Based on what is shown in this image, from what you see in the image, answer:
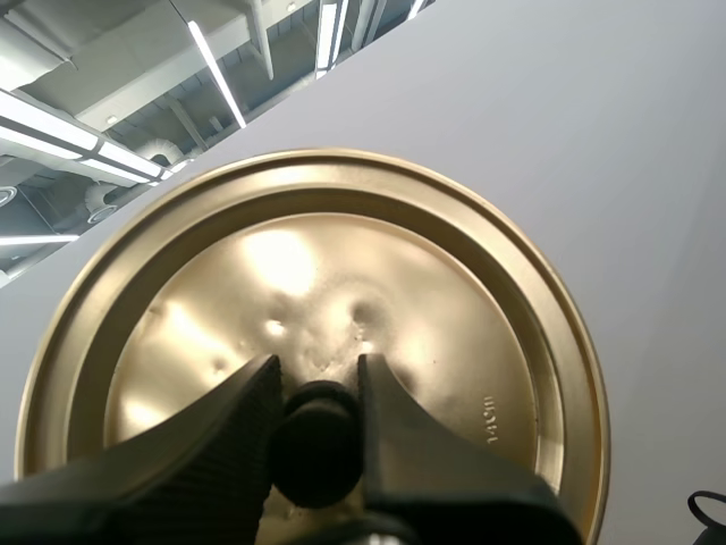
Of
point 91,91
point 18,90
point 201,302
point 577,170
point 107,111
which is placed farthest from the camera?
point 107,111

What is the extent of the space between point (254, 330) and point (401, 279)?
53 mm

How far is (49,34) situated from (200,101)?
131.6cm

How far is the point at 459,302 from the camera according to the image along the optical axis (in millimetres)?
157

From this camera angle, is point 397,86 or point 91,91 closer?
point 397,86

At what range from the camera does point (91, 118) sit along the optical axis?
110.88 inches

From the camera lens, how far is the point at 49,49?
6.543 feet

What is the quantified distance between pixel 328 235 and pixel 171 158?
3.467 m

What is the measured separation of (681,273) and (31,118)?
2.596 metres

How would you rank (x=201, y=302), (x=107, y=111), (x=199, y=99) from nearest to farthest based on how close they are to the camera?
(x=201, y=302)
(x=107, y=111)
(x=199, y=99)

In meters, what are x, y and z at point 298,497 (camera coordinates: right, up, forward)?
(-0.017, -0.055, 0.106)

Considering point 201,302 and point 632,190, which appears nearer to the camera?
point 201,302

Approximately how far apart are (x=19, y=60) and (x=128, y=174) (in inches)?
39.83

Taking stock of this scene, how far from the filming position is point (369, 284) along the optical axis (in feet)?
0.509

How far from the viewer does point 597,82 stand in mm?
475

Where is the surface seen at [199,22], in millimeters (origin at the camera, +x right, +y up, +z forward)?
(-1082, 1567, 2748)

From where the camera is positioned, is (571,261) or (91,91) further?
(91,91)

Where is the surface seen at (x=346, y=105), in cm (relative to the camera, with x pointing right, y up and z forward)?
(-2.4, 16.4, 43.5)

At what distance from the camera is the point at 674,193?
504 millimetres

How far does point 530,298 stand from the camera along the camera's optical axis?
0.496 ft

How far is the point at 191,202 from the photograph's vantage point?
15.3 centimetres

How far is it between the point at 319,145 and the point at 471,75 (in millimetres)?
174

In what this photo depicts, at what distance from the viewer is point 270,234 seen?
0.520 feet
